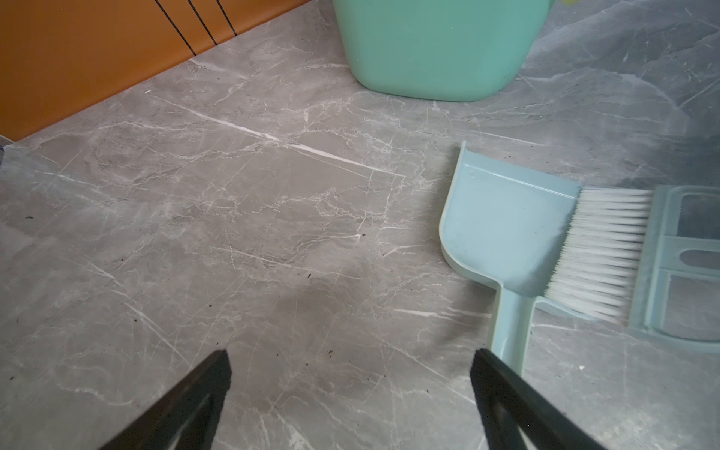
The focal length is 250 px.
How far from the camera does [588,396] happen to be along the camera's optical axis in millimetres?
162

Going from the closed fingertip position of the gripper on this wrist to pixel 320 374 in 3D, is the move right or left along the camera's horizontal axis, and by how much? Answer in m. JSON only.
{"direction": "left", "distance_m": 0.023}

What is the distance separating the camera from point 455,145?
0.804ft

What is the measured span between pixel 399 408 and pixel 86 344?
292 millimetres

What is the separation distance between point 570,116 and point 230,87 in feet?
1.275

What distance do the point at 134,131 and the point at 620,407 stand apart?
21.38 inches

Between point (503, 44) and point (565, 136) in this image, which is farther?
point (565, 136)

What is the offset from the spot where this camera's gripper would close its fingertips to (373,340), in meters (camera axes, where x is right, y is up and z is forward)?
(0.017, -0.036, 0.102)

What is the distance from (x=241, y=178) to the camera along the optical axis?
0.278 meters

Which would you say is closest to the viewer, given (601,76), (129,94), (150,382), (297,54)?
(150,382)

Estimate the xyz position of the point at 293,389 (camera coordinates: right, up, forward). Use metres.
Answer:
(-0.045, -0.121, 0.193)

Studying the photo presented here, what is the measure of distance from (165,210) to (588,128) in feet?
1.409

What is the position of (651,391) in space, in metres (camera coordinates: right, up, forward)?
(0.188, -0.100, 0.157)

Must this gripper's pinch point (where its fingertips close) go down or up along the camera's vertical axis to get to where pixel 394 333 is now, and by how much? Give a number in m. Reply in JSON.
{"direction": "down", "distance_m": 0.031}

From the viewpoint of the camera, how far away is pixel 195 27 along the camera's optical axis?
387 mm

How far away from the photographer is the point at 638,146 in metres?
0.213

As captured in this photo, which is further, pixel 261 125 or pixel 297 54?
pixel 297 54

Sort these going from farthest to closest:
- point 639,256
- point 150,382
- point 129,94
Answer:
point 129,94, point 150,382, point 639,256

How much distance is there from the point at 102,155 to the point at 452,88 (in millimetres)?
440

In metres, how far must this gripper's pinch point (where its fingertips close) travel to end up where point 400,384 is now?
0.112

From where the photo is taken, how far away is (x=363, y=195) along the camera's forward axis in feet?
0.799

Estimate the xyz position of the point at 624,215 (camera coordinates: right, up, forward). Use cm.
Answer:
(21.2, 0.4, 19.6)

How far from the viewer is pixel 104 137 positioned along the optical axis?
0.348m

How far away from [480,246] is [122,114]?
0.486 metres

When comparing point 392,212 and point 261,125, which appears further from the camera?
point 261,125

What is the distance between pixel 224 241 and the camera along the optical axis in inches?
9.93

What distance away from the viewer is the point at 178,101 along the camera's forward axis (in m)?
0.347
